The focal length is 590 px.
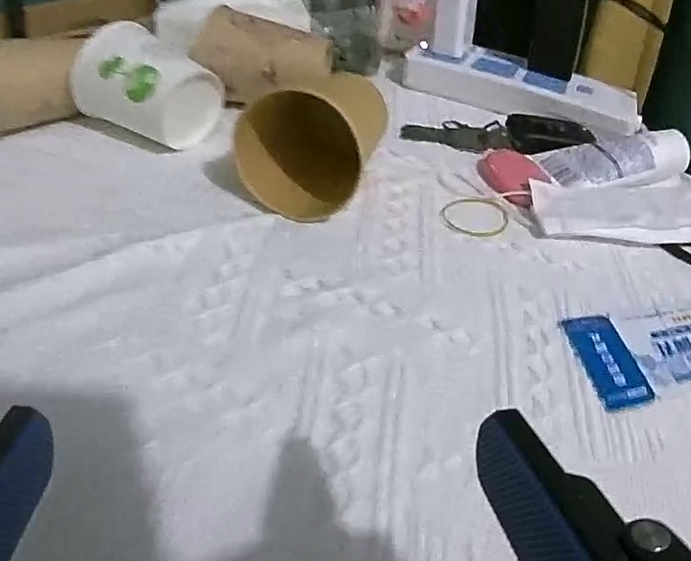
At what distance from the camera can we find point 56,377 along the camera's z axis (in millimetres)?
215

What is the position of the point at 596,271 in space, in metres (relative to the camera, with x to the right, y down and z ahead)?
(0.135, -0.003, 0.296)

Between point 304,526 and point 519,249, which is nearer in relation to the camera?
point 304,526

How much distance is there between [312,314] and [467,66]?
27.9 cm

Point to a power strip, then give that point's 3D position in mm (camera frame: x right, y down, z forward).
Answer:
[521, 84], at (137, -146, 418)

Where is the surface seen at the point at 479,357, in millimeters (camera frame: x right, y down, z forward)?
(57, 33, 245)

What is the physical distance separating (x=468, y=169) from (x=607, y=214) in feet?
0.308

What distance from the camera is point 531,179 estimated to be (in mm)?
330

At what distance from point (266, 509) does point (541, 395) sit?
120 mm

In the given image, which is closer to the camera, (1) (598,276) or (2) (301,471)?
(2) (301,471)

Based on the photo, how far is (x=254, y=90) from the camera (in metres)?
0.377

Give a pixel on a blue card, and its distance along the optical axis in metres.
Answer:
(655, 356), 0.250 metres

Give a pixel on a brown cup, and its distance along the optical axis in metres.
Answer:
[307,153], 0.328 metres

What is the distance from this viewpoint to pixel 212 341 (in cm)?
23.9

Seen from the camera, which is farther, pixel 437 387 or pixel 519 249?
pixel 519 249

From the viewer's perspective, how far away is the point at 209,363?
0.230m

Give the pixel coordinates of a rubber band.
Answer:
(478,215)

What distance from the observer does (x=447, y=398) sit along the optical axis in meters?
0.228

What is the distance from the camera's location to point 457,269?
0.947 ft

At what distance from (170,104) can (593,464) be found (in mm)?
291

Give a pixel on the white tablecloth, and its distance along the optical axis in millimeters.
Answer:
(157, 337), 238 millimeters

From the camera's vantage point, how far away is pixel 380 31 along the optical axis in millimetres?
496
